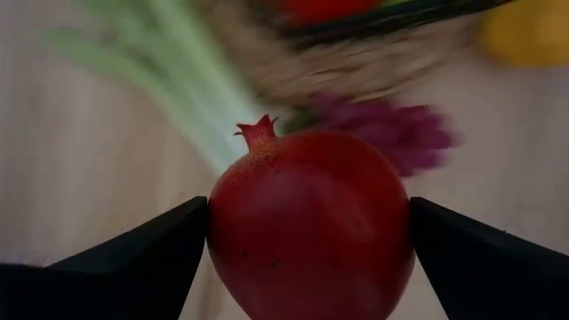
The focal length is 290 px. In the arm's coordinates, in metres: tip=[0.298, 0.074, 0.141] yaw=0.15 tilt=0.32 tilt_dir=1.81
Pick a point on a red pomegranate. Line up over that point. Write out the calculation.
Red pomegranate: at (311, 222)
Where the gripper would land: (313, 213)
Error right in the image: about -0.003 m
Error up in the image: about 0.002 m
Image right, in the arm's axes = (cos(yaw), sin(yaw)) = (cos(0.15), sin(0.15)) = (0.989, 0.149)
Image up, in the arm's axes = (-sin(yaw), cos(yaw)) = (-0.149, 0.989)
Move = error right * image right + error up * image up = -0.003 * (0.989, 0.149) + 0.002 * (-0.149, 0.989) = (-0.003, 0.002) m
Goal = tip + move = (0.298, 0.074) + (-0.003, 0.002) = (0.295, 0.076) m
Distance to move = sqrt((-0.003)^2 + 0.002^2) = 0.004 m
Lined up before moving (within 0.02 m)? 0.004 < 0.02, so yes
